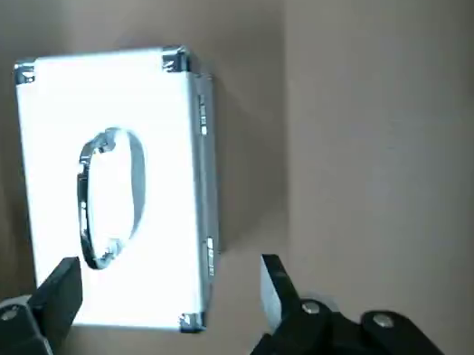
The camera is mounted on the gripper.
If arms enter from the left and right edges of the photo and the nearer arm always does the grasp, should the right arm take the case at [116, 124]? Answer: no
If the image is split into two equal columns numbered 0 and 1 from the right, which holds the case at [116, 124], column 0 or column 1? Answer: column 1
